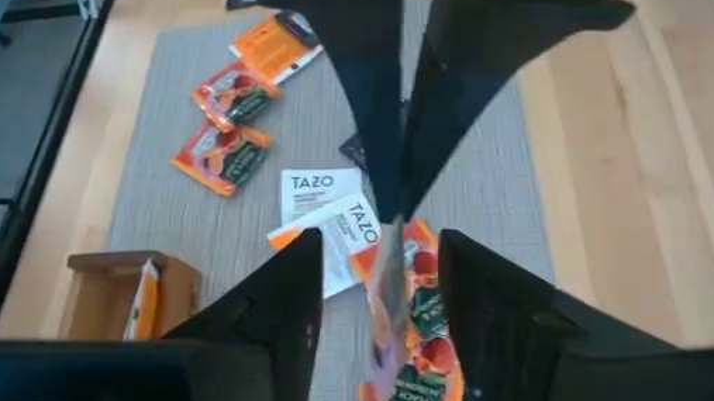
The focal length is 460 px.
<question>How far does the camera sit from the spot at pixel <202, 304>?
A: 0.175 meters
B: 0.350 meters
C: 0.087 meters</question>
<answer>B</answer>
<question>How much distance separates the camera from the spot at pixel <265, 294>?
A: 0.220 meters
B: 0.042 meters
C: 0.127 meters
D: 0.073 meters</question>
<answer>D</answer>
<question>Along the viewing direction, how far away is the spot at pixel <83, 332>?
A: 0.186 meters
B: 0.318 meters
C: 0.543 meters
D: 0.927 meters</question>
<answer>B</answer>
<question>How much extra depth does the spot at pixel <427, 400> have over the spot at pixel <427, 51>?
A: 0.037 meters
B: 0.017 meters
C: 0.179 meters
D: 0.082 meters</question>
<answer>C</answer>
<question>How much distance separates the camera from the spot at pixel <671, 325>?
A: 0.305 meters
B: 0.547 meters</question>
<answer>A</answer>
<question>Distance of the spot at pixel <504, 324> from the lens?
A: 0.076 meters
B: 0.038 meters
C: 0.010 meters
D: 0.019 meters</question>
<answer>A</answer>
